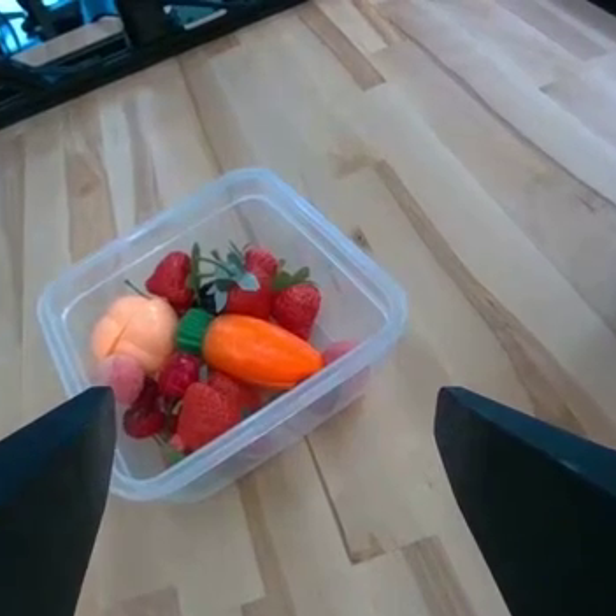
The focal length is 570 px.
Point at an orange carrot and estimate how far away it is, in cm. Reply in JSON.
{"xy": [258, 348], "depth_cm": 31.9}
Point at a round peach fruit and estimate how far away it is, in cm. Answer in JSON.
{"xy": [132, 330], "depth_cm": 34.1}
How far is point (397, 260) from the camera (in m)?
0.375
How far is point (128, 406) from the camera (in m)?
0.329
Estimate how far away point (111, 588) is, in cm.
29.4
